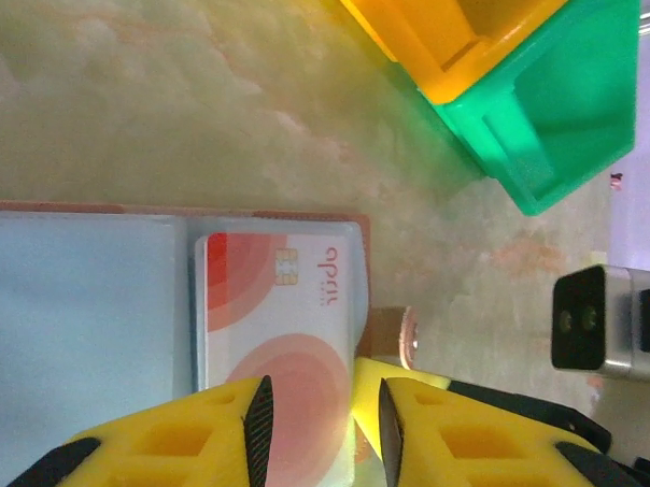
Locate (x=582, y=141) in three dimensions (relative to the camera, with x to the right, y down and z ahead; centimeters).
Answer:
(15.4, -6.1, 25.2)

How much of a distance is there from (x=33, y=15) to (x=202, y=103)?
46 mm

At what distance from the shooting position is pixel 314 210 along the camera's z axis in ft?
0.541

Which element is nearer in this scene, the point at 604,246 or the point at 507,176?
the point at 507,176

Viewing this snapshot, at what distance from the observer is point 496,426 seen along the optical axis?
6.9 centimetres

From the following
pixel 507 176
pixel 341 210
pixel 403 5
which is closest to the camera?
pixel 403 5

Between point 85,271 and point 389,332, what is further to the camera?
point 389,332

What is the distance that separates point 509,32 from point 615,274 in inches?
3.98

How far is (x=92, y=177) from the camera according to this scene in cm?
10.6

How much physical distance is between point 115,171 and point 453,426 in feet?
0.327

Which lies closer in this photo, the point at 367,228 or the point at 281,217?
the point at 281,217

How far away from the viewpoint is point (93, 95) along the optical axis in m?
0.107

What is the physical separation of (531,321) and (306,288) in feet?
0.895

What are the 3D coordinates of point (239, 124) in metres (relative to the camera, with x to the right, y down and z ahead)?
(-0.028, -0.040, 0.139)

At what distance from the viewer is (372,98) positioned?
193 millimetres

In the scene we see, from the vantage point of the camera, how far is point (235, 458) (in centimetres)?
6.0

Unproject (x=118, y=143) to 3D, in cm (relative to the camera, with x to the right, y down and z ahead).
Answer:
(-5.5, -2.7, 11.1)

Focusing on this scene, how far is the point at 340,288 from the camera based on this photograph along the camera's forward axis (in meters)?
0.149

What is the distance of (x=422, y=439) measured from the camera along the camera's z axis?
63 mm

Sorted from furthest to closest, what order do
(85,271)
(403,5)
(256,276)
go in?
(403,5), (256,276), (85,271)

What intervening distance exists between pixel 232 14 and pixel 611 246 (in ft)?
2.201

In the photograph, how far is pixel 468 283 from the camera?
26.1cm

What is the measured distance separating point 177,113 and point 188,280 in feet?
0.163
